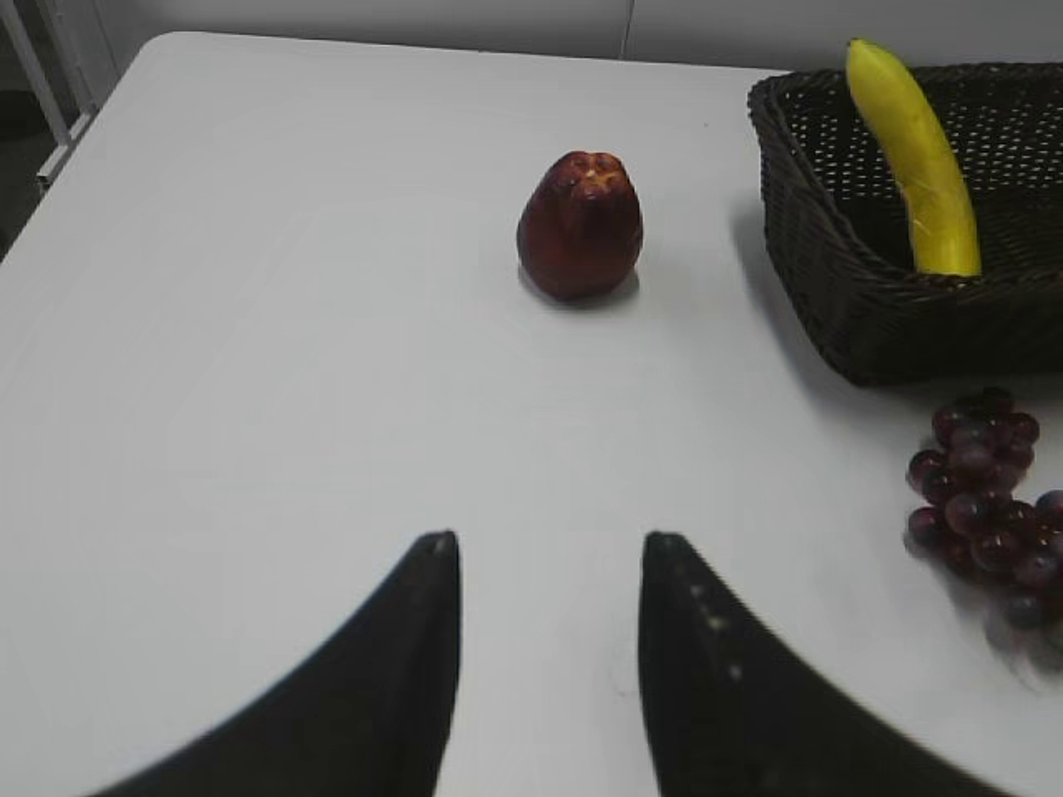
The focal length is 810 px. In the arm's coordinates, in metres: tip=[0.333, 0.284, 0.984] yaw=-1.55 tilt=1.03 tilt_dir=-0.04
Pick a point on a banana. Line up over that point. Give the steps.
Banana: pixel (914, 158)
Where the gripper would land: below the image
Offset right in the image ≈ 0.204 m
Offset up in the image ≈ 0.302 m
Image right, in the arm's axes = (cos(yaw), sin(yaw)) = (cos(-1.55), sin(-1.55)) = (0.021, -1.000)
Image up, in the arm's axes = (-sin(yaw), cos(yaw)) = (1.000, 0.021)
Move = offset right × image right + offset up × image up = 0.204 × (0.021, -1.000) + 0.302 × (1.000, 0.021) = (0.306, -0.198) m
New position = tip + move = (0.333, 0.284) + (0.306, -0.198) = (0.639, 0.086) m
Length of the move = √(0.306² + (-0.198)²) = 0.364 m
Lined up before moving (within 0.02 m)? 0.364 ≥ 0.02, so no
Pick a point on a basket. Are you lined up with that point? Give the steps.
Basket: pixel (831, 283)
Where the gripper would land: below the image
Offset right in the image ≈ 0.158 m
Offset up in the image ≈ 0.235 m
Image right, in the arm's axes = (cos(yaw), sin(yaw)) = (cos(-1.55), sin(-1.55)) = (0.021, -1.000)
Image up, in the arm's axes = (-sin(yaw), cos(yaw)) = (1.000, 0.021)
Move = offset right × image right + offset up × image up = 0.158 × (0.021, -1.000) + 0.235 × (1.000, 0.021) = (0.238, -0.153) m
New position = tip + move = (0.333, 0.284) + (0.238, -0.153) = (0.571, 0.131) m
Length of the move = √(0.238² + (-0.153)²) = 0.283 m
Lined up (within 0.02 m)? 0.283 ≥ 0.02, so no
